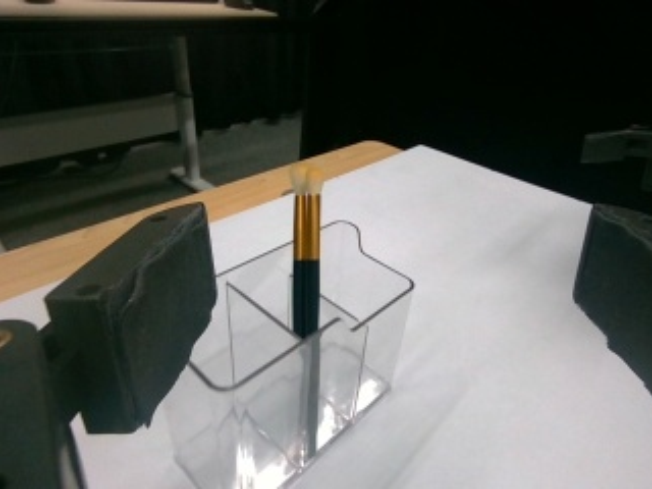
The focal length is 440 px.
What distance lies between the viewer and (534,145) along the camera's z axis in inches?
38.22

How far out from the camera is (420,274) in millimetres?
406

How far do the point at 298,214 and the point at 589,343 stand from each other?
0.863ft

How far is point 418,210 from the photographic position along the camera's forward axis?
51.0 centimetres

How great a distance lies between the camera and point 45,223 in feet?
5.453

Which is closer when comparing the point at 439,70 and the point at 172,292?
the point at 172,292

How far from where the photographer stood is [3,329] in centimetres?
6.4

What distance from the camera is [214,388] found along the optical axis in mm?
165

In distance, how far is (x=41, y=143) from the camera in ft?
5.023

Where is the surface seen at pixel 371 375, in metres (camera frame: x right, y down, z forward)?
(0.027, 0.076, 0.254)

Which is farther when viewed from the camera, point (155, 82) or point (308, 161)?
point (155, 82)

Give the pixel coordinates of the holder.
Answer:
(382, 306)

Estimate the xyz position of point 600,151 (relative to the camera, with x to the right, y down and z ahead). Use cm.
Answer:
(23.7, -8.0, 36.1)

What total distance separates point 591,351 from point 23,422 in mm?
373

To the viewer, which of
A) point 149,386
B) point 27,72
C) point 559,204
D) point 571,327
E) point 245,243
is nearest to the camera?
point 149,386

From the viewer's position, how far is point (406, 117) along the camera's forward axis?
1.294 meters

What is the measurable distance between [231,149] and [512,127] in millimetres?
1622

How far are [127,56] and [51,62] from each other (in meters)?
0.280
